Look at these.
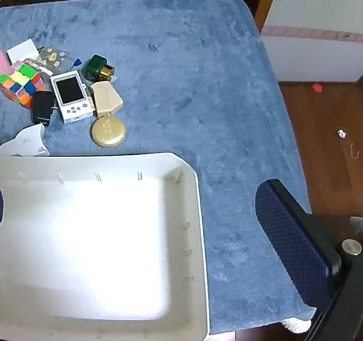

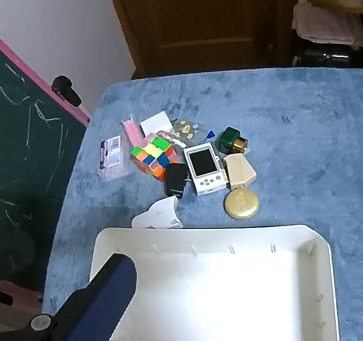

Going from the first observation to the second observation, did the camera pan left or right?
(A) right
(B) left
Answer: (B)
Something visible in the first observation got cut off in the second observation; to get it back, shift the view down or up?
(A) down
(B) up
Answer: (A)
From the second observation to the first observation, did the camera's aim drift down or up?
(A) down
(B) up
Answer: (A)
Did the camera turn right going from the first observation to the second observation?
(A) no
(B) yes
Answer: (A)
